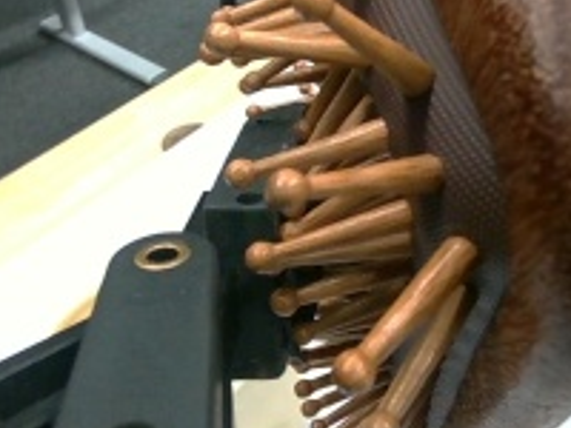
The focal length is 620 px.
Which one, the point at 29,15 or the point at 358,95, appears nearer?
the point at 358,95

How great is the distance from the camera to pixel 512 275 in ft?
0.205

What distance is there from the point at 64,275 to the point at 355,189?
1.244 ft

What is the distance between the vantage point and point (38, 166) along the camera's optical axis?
0.526 m

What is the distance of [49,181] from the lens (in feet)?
1.678

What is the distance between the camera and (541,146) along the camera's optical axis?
0.056 meters

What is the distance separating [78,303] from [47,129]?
131.2 centimetres

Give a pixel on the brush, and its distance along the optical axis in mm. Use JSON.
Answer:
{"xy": [509, 169], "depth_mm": 59}

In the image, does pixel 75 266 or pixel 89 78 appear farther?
pixel 89 78

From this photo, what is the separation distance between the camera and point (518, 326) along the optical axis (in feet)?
0.209

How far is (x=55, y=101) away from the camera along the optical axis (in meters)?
1.688

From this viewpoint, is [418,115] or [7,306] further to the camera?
[7,306]

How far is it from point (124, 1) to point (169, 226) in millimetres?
1791

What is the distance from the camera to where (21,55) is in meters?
1.857

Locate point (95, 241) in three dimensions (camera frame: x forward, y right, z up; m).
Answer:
(0.442, -0.126, -0.018)

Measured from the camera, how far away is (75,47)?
6.095ft

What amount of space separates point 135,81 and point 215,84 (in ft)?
3.903

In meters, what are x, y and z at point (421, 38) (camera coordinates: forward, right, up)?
(0.071, 0.016, 0.021)
